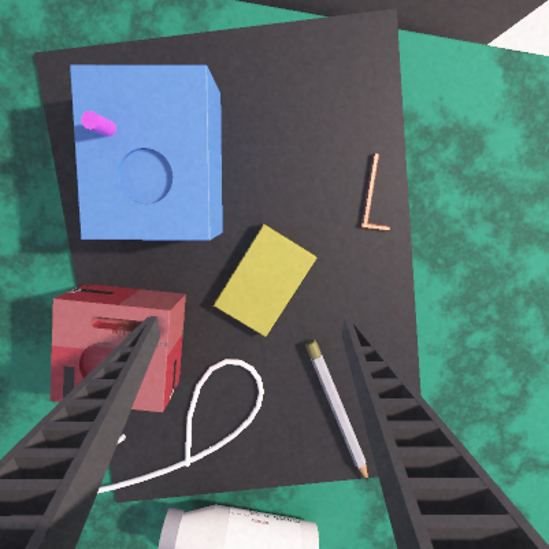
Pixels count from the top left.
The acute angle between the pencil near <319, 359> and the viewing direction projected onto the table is 21°.
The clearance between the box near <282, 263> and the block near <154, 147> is 1 inch.
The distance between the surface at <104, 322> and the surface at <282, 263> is 6 inches.
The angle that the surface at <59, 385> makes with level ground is 0°.
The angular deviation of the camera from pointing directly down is 11°.
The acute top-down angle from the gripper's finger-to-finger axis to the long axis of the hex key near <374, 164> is 82°.
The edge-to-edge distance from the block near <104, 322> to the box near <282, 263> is 1 inch.
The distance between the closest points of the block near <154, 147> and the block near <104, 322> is 2 inches.
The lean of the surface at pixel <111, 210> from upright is 90°.
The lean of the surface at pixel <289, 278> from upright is 90°.
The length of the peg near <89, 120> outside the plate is 1 inch.
